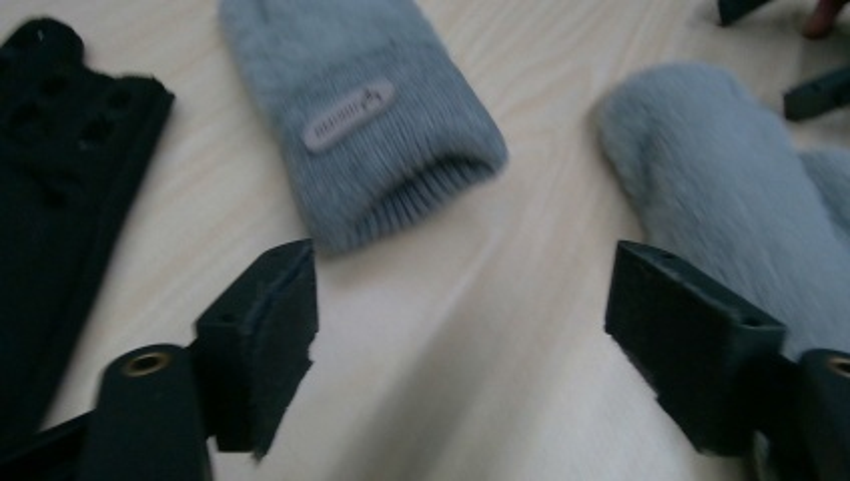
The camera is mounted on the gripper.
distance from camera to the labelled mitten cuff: 15.0 centimetres
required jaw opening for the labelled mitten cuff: 7.3 centimetres
